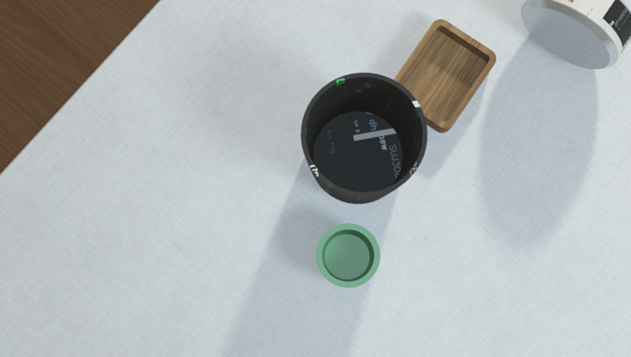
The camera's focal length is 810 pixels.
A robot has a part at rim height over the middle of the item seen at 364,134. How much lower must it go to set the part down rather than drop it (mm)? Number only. 93
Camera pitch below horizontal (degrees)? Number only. 82
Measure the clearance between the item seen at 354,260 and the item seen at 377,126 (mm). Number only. 17
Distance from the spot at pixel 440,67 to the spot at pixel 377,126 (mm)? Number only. 72
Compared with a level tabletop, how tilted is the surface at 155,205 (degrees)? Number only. 0
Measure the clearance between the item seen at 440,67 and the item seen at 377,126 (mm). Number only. 13
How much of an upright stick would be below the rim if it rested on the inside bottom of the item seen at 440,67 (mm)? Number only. 15
